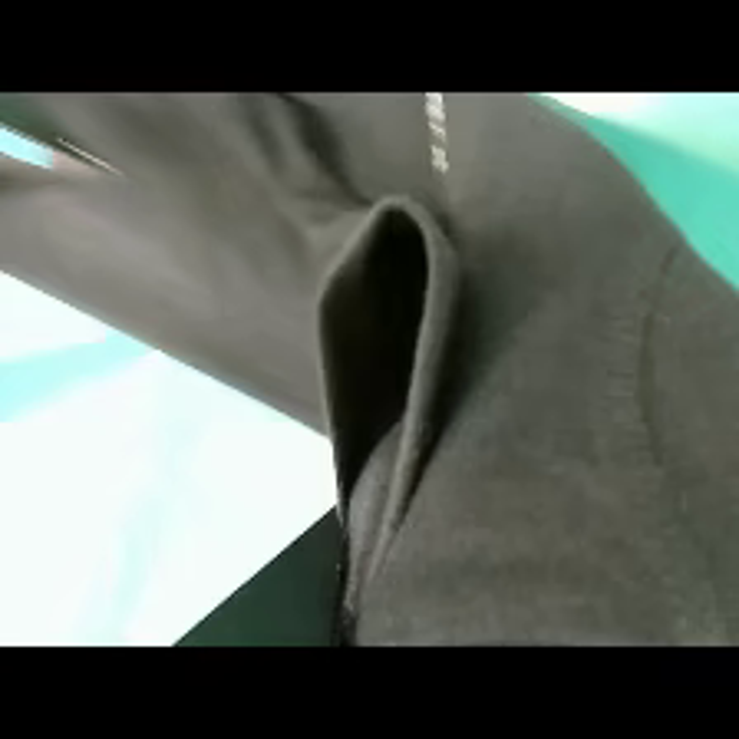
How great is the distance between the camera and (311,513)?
1.328 feet
